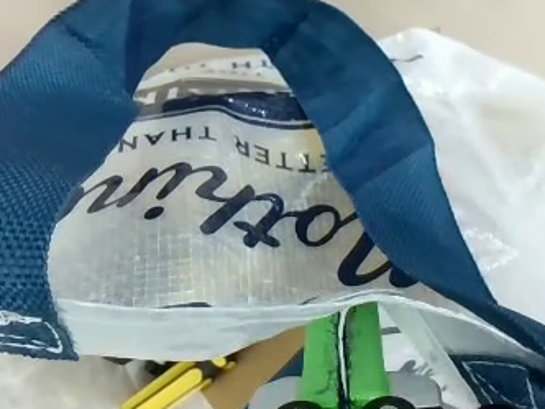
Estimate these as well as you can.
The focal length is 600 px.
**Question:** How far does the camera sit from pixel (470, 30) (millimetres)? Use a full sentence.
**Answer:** From the lens, pixel (470, 30) is about 403mm away.

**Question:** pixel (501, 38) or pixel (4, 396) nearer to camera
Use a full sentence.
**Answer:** In this photo, of pixel (501, 38) and pixel (4, 396), the one closer to the camera is pixel (4, 396).

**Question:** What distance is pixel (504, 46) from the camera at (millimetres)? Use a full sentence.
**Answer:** By my estimate, pixel (504, 46) is 412mm from the camera.

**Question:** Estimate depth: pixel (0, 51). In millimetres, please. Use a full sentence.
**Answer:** The picture puts pixel (0, 51) at a depth of 316mm.

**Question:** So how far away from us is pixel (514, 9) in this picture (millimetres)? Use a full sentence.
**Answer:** The scene depth at pixel (514, 9) is 415mm.

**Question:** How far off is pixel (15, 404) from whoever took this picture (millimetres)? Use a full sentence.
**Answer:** The picture puts pixel (15, 404) at a depth of 325mm.

